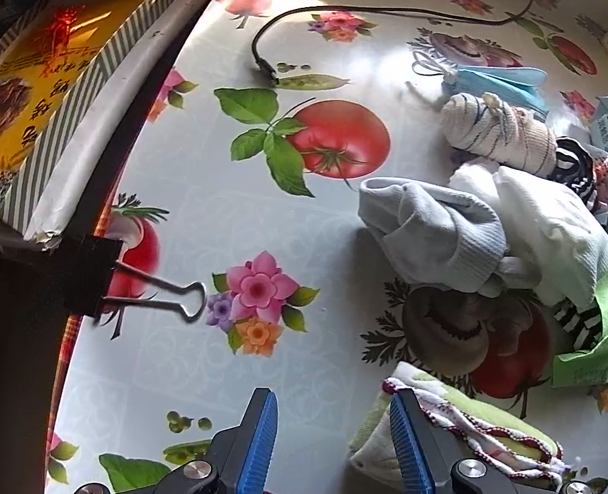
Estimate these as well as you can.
Would the surface at <508, 177> be farther from the viewpoint than the binder clip at pixel <142, 288>?
Answer:
no
farther from camera: the surface at <249, 281> than the surface at <389, 127>?
Answer:
no
Compute the depth of the surface at <170, 85> in camera coordinates. [millimeters]
Answer:
243 mm
